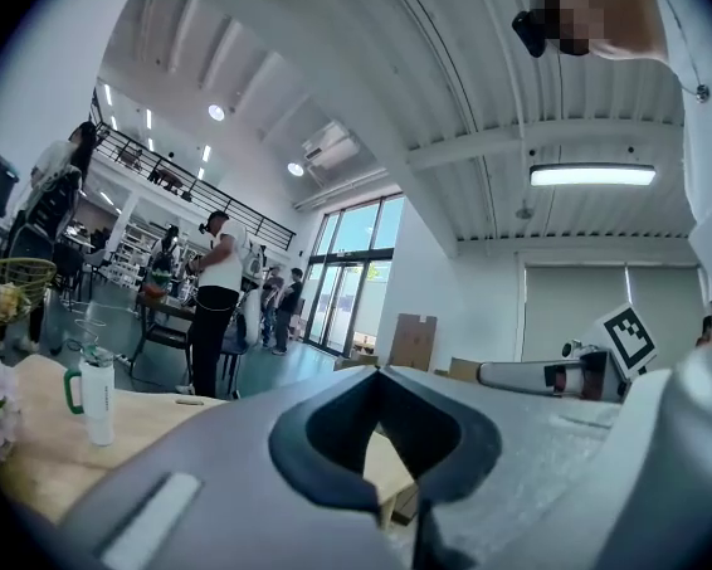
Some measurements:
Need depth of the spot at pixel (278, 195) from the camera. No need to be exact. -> About 21 ft
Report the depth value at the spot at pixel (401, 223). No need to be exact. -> About 13 ft
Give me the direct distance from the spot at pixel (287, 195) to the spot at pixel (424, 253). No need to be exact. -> About 19 ft
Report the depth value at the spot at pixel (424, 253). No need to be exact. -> About 11 ft
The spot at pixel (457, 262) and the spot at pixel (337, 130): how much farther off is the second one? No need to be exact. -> About 3 ft
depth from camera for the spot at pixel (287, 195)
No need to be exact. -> About 21 ft
